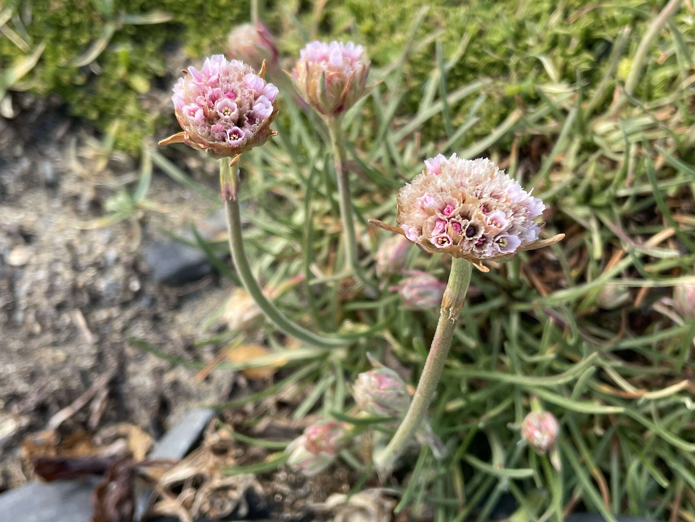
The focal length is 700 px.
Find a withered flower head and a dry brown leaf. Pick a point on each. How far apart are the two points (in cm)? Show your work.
Withered flower head: at (469, 211), depth: about 9.1 cm
Dry brown leaf: at (251, 355), depth: about 18.2 cm
Offset across the image: about 5.1 cm
Depth offset = 18.2 - 9.1 = 9.1 cm
Distance = sqrt(offset across the image^2 + depth offset^2) = sqrt(5.1^2 + 9.1^2) = 10.4 cm
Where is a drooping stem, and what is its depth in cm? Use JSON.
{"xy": [430, 365], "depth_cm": 9.9}
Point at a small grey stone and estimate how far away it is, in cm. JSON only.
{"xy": [176, 263], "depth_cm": 19.6}
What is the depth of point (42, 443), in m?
0.172
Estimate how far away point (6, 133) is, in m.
0.203
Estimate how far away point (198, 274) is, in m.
0.198
